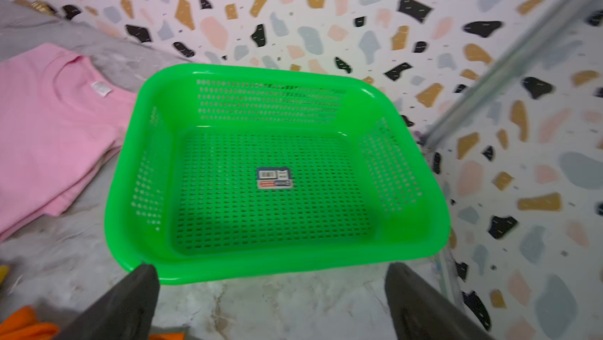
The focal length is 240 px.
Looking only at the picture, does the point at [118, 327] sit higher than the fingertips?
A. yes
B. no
B
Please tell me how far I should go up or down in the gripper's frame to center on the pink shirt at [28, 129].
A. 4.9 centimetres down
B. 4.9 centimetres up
A
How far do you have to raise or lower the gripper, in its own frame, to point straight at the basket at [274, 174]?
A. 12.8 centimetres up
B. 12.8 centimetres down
B
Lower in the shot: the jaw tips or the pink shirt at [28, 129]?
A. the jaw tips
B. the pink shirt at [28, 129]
A
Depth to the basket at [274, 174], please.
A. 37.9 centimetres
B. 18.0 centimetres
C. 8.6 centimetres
A
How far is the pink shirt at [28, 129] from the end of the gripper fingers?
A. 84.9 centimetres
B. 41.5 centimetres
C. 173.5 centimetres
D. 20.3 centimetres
B
